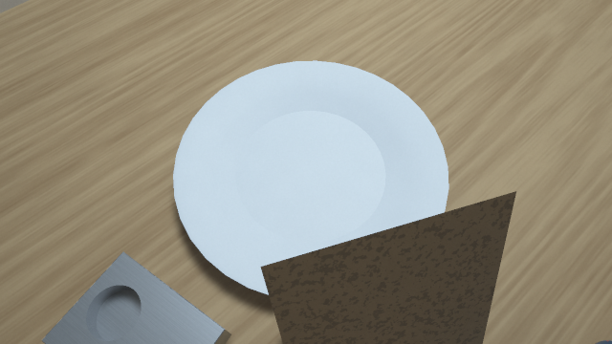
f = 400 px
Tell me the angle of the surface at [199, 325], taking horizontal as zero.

0 deg

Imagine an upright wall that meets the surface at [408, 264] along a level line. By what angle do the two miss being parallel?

27 deg

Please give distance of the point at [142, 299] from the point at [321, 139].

19.0cm

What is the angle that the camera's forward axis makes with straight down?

29 deg

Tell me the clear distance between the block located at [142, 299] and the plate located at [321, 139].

2.8cm

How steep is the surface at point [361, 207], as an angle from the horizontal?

0 deg

